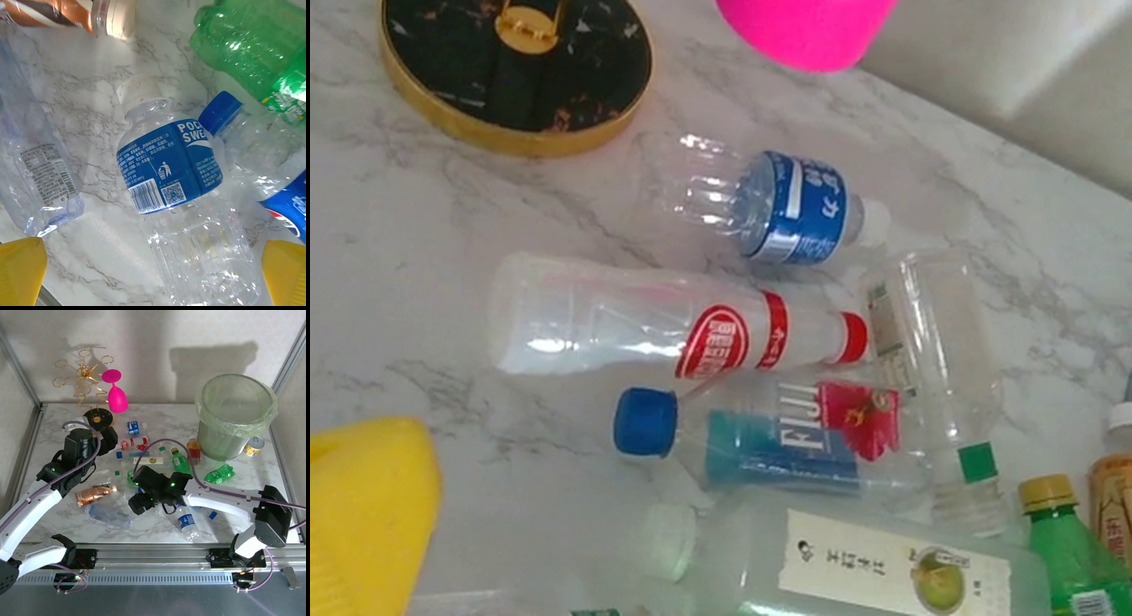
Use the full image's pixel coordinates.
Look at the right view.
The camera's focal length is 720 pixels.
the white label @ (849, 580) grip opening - 3 centimeters
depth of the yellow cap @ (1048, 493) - 41 centimeters
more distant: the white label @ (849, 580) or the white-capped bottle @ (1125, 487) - The white-capped bottle
